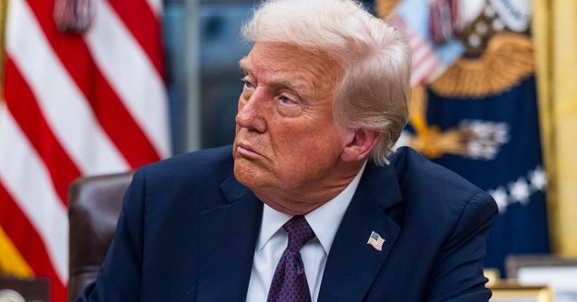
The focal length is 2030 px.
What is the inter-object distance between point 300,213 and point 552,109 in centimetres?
429

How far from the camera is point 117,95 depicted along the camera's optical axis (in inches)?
336

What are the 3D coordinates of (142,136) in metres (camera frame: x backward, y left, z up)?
(-8.53, 0.61, 0.06)

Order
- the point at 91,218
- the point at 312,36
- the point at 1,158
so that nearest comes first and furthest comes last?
the point at 312,36 → the point at 91,218 → the point at 1,158

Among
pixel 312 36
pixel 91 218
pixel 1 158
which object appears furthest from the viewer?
pixel 1 158

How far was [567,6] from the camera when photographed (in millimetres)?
8109

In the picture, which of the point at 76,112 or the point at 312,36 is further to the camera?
the point at 76,112

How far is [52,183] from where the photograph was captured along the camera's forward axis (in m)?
8.38

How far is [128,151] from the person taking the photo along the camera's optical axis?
853cm

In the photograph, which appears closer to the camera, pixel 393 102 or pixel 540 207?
pixel 393 102

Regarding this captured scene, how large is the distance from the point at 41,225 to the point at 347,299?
4528mm

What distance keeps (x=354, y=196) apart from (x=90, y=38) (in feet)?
14.5

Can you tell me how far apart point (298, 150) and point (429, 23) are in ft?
14.4

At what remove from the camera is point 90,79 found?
855 centimetres

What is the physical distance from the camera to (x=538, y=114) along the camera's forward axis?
830cm

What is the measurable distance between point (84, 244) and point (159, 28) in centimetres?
344

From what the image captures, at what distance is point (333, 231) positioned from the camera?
13.6 ft

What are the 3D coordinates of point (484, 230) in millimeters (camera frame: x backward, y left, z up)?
(-4151, -401, -162)

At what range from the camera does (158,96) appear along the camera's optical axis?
8.55 meters

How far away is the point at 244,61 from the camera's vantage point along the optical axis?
3924mm

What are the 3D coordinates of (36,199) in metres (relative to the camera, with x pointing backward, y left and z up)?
(-8.38, 1.04, -0.20)

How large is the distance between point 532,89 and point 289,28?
4.64 m

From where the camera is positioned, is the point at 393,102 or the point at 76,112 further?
the point at 76,112
